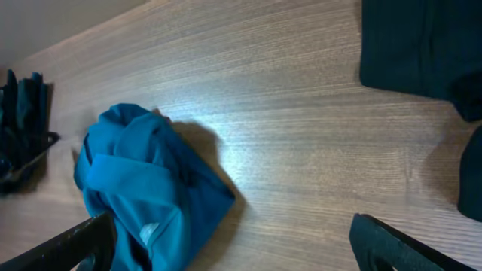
Q: Is the black garment located at [422, 37] less than 300mm away from the gripper tips or not?
1: No
2: Yes
A: 2
Q: Is the blue fabric located at [146, 181] less than 490mm away from the gripper tips or not?
1: Yes
2: No
A: 1
